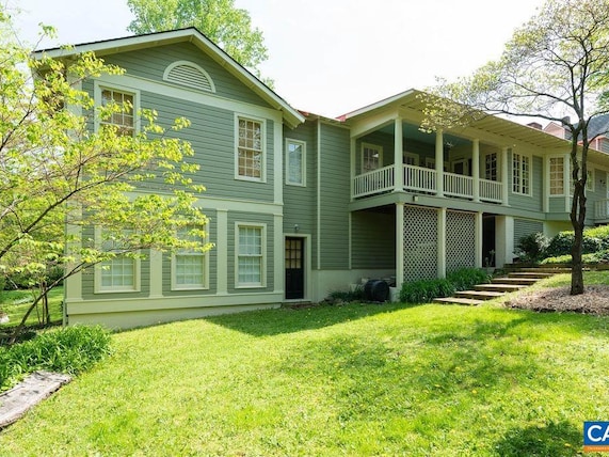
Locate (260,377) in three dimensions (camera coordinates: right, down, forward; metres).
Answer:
(-0.57, 1.95, 5.09)

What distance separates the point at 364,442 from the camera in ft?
10.8

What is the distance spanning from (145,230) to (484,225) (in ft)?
48.3

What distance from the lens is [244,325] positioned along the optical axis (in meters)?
8.95

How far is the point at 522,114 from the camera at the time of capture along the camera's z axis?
8.67 m

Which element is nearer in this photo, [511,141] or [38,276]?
[38,276]

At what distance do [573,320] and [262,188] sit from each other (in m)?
8.29

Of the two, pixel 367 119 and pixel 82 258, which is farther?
pixel 367 119

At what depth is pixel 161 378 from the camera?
535 centimetres

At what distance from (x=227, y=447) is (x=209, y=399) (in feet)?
3.74

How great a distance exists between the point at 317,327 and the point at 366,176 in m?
6.46

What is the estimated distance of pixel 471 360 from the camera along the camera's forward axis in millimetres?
4930

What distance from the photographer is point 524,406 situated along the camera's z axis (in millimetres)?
3569

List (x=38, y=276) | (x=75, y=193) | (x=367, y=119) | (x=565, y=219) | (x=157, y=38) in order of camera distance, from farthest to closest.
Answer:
(x=565, y=219) > (x=367, y=119) > (x=157, y=38) > (x=38, y=276) > (x=75, y=193)

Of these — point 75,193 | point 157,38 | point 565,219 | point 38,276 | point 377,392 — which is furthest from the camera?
point 565,219

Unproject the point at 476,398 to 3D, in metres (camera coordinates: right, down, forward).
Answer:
(1.73, 1.72, 3.85)

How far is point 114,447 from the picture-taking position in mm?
3579

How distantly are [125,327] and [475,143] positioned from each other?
40.0 ft

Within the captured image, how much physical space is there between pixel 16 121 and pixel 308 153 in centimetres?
881

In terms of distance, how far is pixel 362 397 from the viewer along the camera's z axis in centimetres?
419

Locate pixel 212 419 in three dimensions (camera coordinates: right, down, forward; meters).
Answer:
(-0.93, 1.95, 3.98)

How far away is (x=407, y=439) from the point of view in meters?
3.28

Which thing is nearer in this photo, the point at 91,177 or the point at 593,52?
the point at 91,177
